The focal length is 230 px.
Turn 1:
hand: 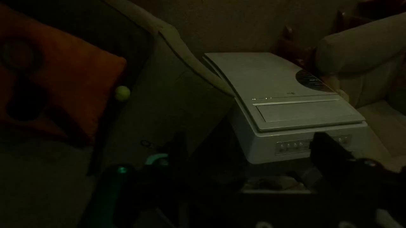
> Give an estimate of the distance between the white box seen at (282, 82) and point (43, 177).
roughly 960 mm
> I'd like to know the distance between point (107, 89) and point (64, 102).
roughly 145 mm
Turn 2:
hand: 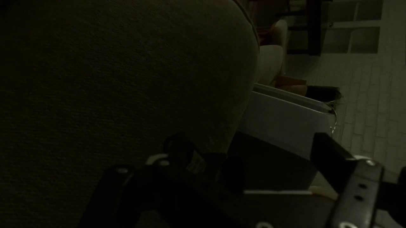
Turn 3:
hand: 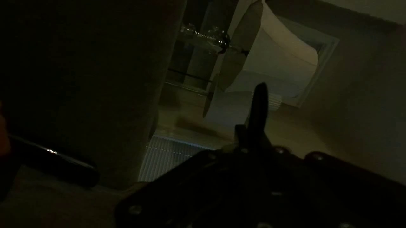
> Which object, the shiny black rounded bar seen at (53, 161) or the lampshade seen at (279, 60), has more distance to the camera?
the lampshade
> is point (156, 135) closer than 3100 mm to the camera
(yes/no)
yes
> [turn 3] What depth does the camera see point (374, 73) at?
roughly 2114 mm
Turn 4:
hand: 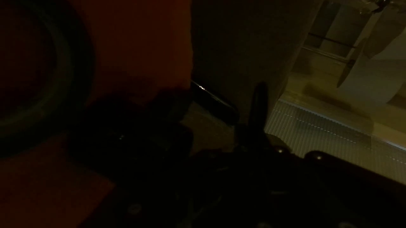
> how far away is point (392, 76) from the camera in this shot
roughly 1046 mm
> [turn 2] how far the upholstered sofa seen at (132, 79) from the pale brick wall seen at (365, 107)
roughly 2022 mm
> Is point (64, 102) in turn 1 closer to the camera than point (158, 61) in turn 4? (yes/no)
no
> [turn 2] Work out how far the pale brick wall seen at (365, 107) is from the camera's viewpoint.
roughly 1781 mm
